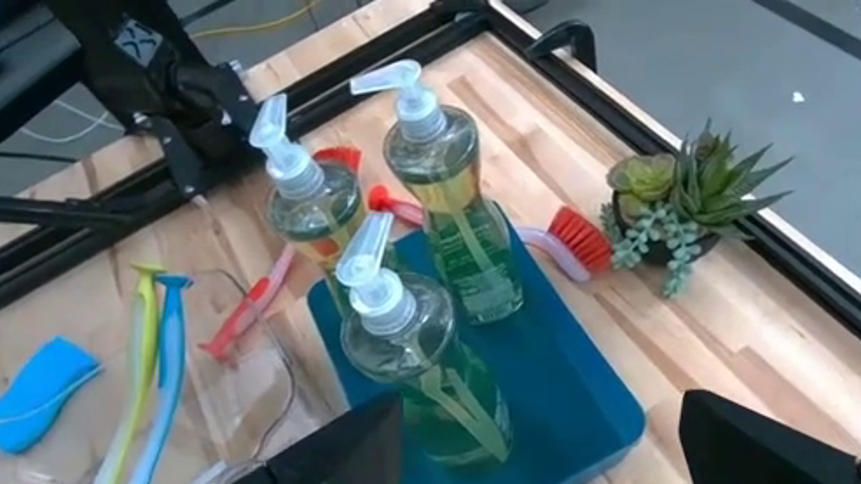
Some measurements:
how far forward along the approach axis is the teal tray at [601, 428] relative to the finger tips ~11.4 inches
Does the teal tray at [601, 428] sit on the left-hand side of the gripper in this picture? No
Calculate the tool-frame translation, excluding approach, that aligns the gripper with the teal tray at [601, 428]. Right 2.8 inches, down 7.3 inches
